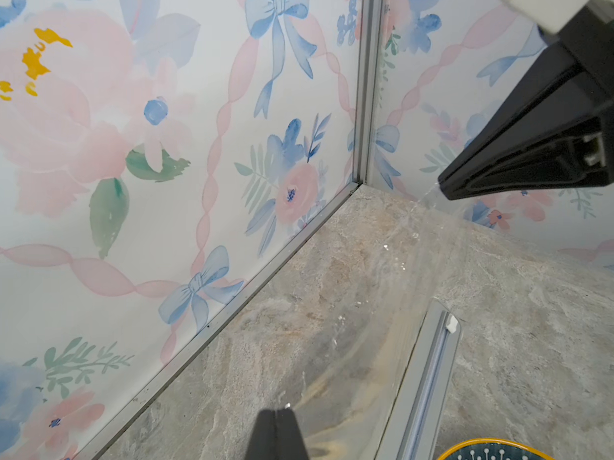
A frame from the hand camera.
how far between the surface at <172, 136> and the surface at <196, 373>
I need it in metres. approx. 0.325m
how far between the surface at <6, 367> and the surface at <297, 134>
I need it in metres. approx. 0.519m
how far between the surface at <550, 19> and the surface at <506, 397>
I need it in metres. approx. 0.480m
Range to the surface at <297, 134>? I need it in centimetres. approx. 62.4cm
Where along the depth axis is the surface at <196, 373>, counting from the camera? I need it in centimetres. approx. 49.1cm
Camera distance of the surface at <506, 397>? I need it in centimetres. approx. 47.1cm
